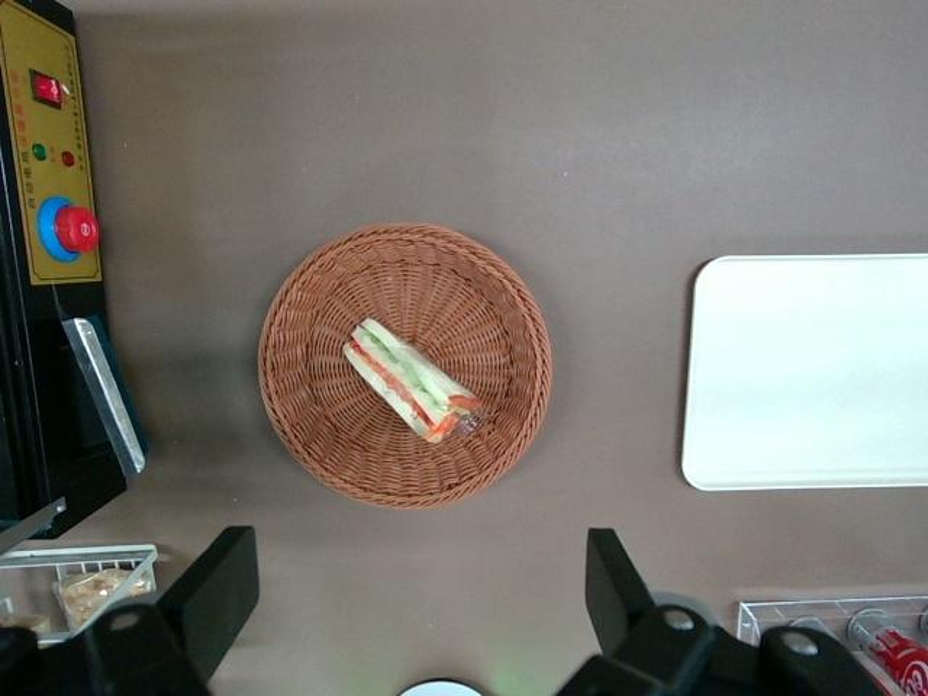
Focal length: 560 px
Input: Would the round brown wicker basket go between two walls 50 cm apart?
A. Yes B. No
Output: A. Yes
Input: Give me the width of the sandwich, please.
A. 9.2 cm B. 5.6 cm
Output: B. 5.6 cm
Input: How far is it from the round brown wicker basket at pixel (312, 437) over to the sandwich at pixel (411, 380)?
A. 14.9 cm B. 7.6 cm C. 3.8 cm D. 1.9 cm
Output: A. 14.9 cm
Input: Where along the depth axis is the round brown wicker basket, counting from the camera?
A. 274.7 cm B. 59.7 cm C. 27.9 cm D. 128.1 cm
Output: B. 59.7 cm
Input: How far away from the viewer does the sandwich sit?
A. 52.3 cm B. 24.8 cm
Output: A. 52.3 cm
